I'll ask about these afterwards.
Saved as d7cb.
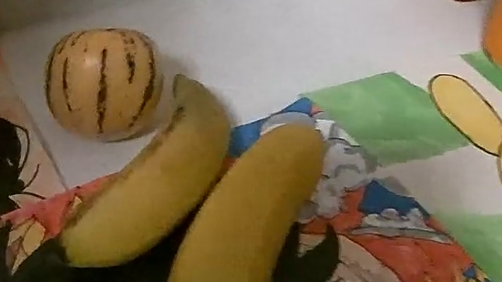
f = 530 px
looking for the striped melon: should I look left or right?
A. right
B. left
B
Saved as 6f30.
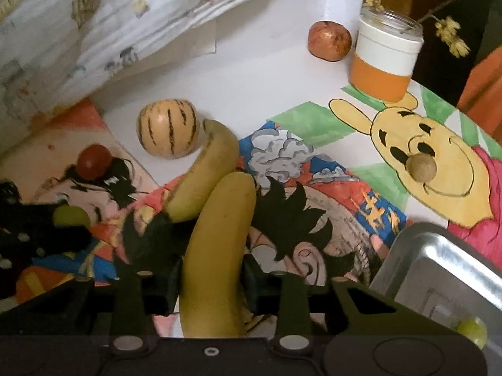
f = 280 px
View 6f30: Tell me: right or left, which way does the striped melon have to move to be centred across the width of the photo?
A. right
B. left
A
